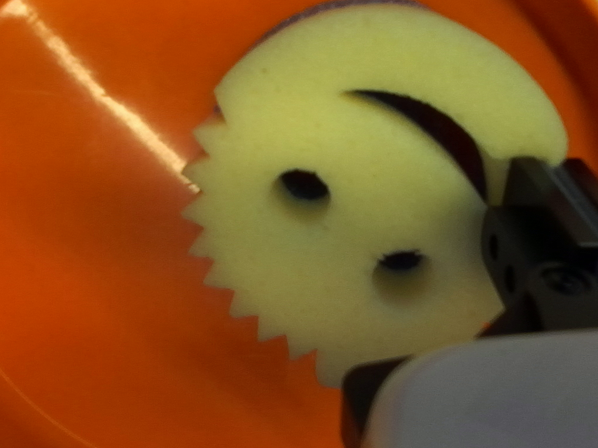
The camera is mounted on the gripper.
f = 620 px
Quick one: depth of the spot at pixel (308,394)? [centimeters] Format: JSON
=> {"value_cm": 23.8}
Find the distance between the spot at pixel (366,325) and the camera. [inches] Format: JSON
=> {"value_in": 7.2}
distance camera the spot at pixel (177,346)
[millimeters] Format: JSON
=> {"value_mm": 229}
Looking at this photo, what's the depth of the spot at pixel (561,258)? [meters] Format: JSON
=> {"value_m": 0.120}
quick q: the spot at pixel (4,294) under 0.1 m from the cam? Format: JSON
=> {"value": false}
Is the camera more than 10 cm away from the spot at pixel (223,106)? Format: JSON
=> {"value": true}
